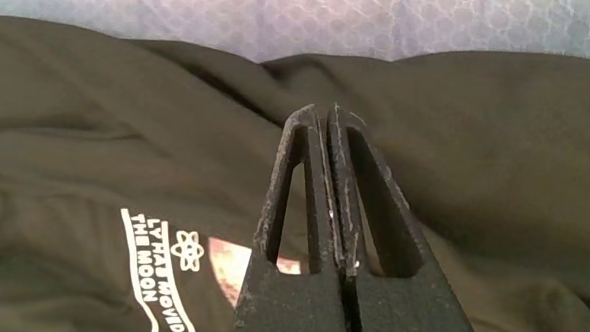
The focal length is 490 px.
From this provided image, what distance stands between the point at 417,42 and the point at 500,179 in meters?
0.06

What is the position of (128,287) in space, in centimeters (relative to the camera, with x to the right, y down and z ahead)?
(-9.5, 6.9, 28.3)

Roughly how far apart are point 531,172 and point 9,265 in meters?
0.27

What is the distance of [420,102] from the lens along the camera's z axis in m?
0.17

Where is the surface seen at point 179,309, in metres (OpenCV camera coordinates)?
(-0.064, 0.078, 0.274)

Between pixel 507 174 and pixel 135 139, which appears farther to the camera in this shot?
pixel 135 139

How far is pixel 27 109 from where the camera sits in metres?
0.27

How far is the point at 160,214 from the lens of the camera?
24.2 centimetres

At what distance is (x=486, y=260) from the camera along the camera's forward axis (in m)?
0.17

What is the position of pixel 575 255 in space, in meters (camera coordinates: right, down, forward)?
(0.092, 0.029, 0.165)

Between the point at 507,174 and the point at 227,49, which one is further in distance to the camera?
the point at 227,49

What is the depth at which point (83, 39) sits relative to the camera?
0.24m

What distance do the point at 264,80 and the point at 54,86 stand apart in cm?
13.1

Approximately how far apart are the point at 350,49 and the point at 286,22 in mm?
32

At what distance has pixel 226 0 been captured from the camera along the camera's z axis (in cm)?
22.4

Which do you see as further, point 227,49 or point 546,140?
point 227,49

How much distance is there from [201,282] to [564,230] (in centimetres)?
17.4

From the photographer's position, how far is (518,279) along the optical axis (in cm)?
16.5

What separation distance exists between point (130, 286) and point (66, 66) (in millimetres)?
127

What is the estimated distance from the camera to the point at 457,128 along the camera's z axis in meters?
0.17

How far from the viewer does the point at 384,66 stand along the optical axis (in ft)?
0.60
